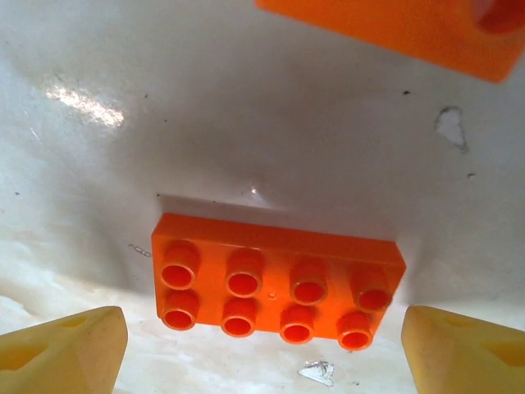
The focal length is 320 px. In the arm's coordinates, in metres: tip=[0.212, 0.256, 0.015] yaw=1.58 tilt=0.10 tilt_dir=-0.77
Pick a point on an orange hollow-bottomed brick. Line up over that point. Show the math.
Orange hollow-bottomed brick: pixel (241, 278)
Where the gripper would land: (264, 322)
Offset right in the image ≈ -0.006 m
Offset up in the image ≈ 0.020 m
Image right, in the arm's axes = (cos(yaw), sin(yaw)) = (cos(1.58), sin(1.58)) = (-0.009, 1.000)
Image up, in the arm's axes = (-sin(yaw), cos(yaw)) = (-1.000, -0.009)
Move = offset right × image right + offset up × image up = -0.006 × (-0.009, 1.000) + 0.020 × (-1.000, -0.009) = (-0.020, -0.006) m
Target = tip + move = (0.212, 0.256) + (-0.020, -0.006) = (0.192, 0.250) m
Distance to move = √((-0.020)² + (-0.006)²) = 0.021 m
Lined up before the move (within 0.02 m)? 0.021 ≥ 0.02, so no
